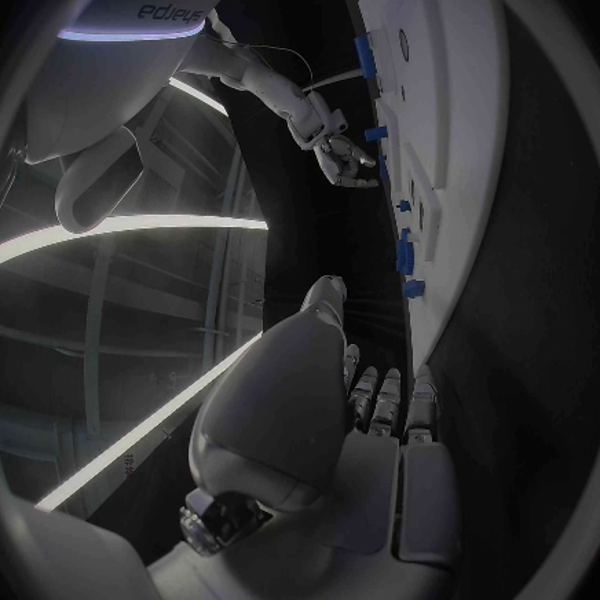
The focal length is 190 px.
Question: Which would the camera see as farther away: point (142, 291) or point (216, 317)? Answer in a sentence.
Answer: Between point (142, 291) and point (216, 317), the one lying at greater depth is point (216, 317).

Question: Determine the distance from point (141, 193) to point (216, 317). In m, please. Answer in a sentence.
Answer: Point (141, 193) and point (216, 317) are 1.61 metres apart.

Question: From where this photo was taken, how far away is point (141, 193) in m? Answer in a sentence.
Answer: In camera coordinates, point (141, 193) has a depth of 1.64 metres.

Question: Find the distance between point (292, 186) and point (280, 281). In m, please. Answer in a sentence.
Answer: Point (292, 186) and point (280, 281) are 0.62 metres apart.

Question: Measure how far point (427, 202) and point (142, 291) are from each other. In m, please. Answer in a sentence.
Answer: In the real scene, point (427, 202) and point (142, 291) are separated by 2.34 metres, point to point.

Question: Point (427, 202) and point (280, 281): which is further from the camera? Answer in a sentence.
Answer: Comparing point (280, 281) and point (427, 202), the more distant object is point (280, 281).

